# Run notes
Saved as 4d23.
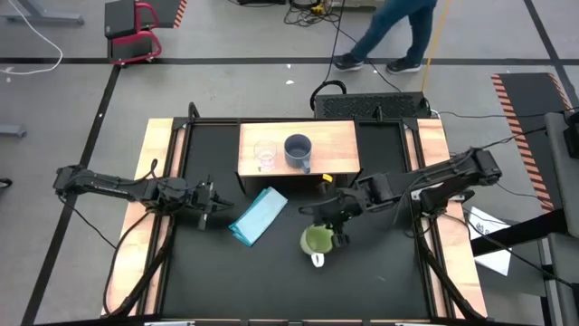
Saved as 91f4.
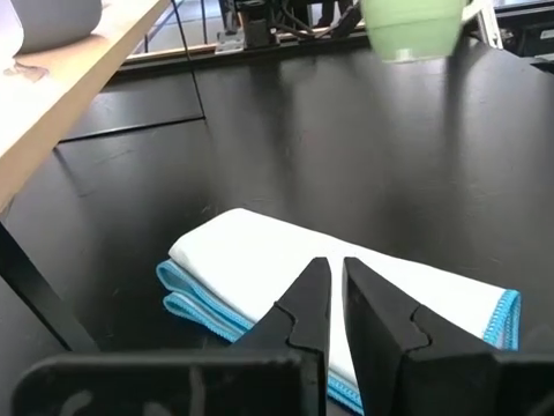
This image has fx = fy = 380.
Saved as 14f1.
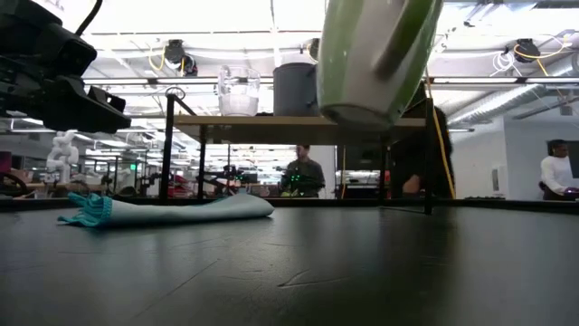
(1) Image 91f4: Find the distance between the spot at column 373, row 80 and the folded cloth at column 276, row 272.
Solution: around 0.375 m
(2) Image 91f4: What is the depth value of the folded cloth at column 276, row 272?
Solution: around 0.244 m
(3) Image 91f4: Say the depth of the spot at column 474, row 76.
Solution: around 0.479 m
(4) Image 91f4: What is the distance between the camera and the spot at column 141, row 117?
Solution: around 0.516 m
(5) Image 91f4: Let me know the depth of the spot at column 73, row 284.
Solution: around 0.281 m
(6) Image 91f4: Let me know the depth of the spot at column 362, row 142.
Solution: around 0.384 m
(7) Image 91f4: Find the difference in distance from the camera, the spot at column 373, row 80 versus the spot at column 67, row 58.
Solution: around 0.299 m
